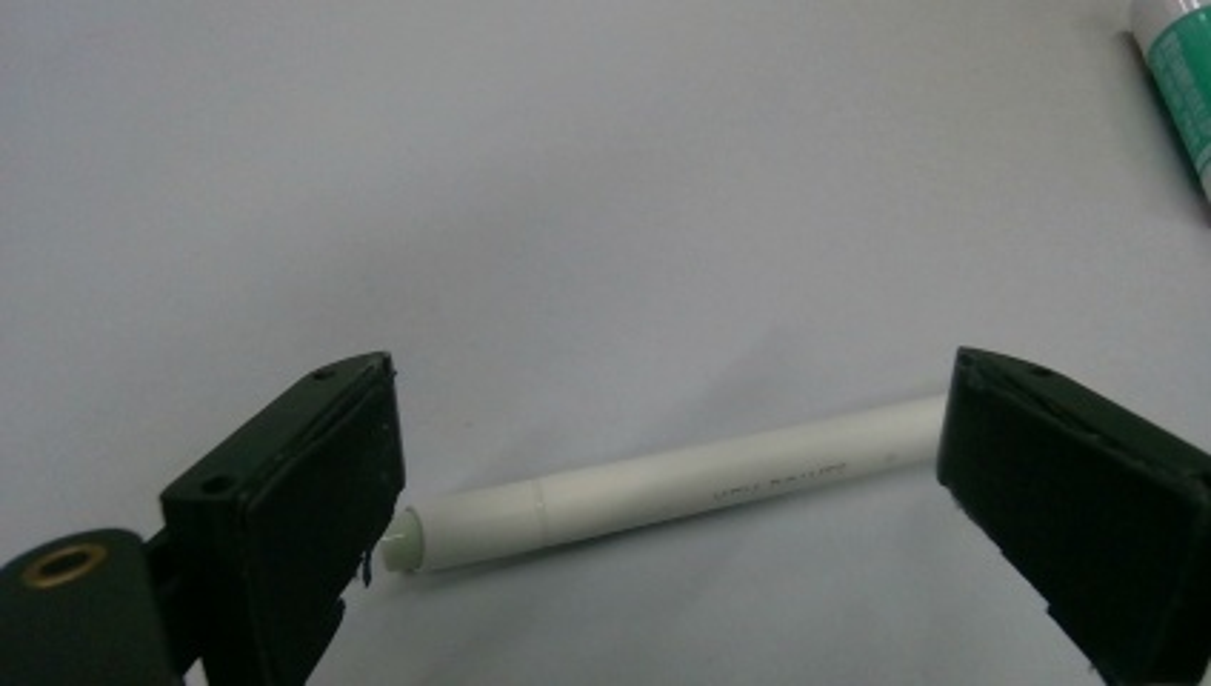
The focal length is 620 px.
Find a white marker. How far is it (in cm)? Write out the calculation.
Position in the image: (481, 524)
Opposite edges: (659, 455), (671, 517)
Apparent size = √((671 − 659)² + (517 − 455)²) = 63 px
True size ≈ 1.2 cm
Distance from the camera = focal length × true size / apparent size = 620 × 1.2 / 63 = 11.8 cm
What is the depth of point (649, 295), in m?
0.15
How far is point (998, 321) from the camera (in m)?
0.15
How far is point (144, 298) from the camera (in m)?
0.14
